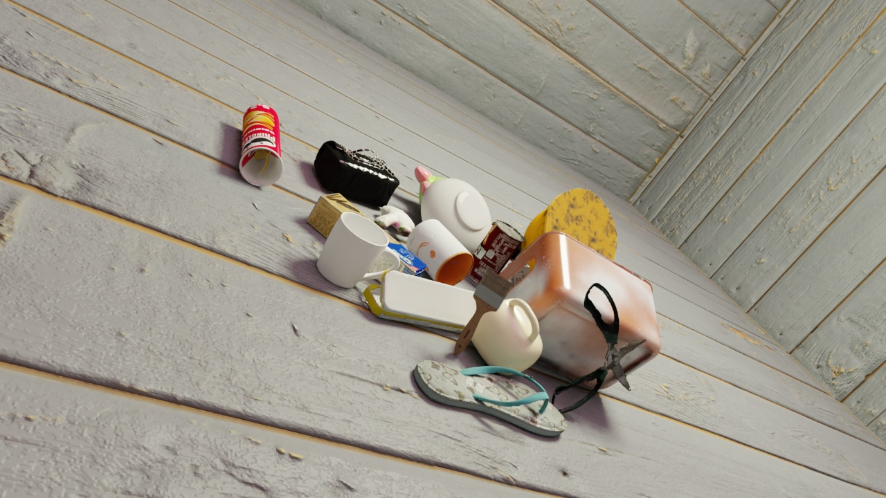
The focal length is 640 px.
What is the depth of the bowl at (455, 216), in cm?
131.8
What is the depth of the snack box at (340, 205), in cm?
104.6
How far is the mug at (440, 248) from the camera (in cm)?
116.3
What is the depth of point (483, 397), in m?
0.88
